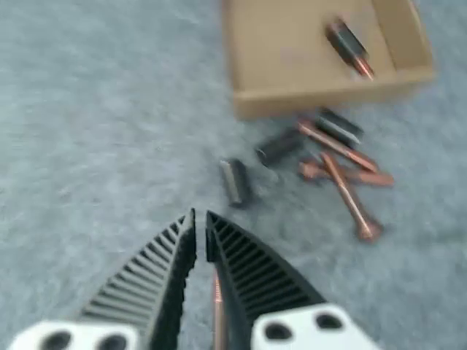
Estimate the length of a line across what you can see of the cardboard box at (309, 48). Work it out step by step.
Real span ≈ 16.5 cm
Opposite edges: (228, 60), (424, 33)
Span in pixels = √((424 - 228)² + (60 - 33)²) = 198 px
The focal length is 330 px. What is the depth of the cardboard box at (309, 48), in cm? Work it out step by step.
Depth = focal length × real span / span in pixels = 330 × 16.5 / 198 = 27.5 cm
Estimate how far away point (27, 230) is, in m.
0.258
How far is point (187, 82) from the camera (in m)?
0.297
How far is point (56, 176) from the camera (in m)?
0.272
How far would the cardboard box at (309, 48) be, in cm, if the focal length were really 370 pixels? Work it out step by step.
Depth = focal length × real span / span in pixels = 370 × 16.5 / 198 = 30.8 cm
